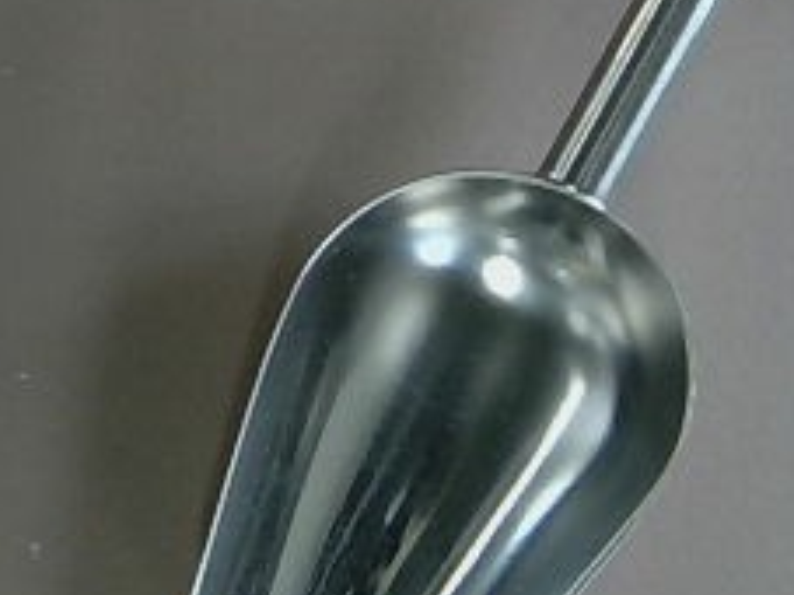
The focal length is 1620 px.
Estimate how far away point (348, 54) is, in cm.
42.4
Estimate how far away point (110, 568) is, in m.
0.406
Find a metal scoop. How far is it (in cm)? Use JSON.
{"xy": [463, 421], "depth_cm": 39.3}
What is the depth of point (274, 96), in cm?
42.2
